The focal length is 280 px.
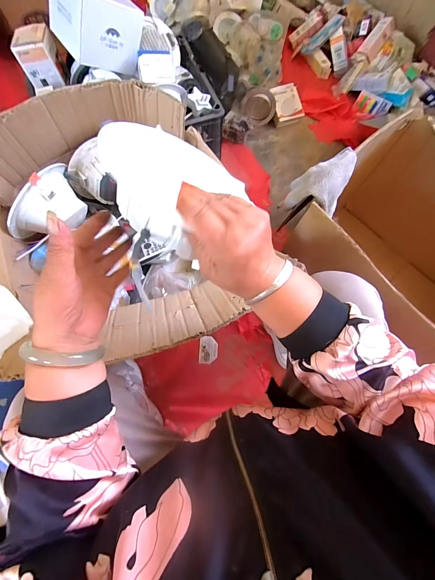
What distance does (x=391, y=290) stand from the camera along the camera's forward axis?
1.640ft

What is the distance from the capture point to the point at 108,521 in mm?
245

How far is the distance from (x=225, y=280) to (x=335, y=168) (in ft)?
1.509

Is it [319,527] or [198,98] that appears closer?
[319,527]

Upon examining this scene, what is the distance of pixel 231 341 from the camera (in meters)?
0.835

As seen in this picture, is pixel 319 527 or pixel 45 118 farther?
pixel 45 118

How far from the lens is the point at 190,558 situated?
0.195m

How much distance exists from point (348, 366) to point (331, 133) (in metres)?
1.162

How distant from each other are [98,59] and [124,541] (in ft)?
2.991

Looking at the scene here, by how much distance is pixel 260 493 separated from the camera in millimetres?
225

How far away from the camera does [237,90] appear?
3.523 feet

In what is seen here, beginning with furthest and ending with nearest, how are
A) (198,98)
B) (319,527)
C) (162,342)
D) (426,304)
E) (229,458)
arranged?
1. (426,304)
2. (198,98)
3. (162,342)
4. (229,458)
5. (319,527)

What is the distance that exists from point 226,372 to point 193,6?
4.370 ft

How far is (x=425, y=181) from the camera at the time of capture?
0.783 meters

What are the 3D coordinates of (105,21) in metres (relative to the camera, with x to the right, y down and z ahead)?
(-0.253, -0.603, 0.624)

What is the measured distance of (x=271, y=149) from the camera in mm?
1109

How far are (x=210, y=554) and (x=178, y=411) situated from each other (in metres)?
0.607

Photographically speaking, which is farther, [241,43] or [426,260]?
[241,43]

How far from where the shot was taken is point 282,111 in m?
1.105

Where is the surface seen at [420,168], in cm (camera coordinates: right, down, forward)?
(56.0, -33.4, 76.4)

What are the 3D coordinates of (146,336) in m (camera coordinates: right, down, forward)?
(-0.101, 0.066, 0.398)

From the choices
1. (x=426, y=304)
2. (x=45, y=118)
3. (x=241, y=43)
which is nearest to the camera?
(x=45, y=118)

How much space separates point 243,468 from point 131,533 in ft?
0.333
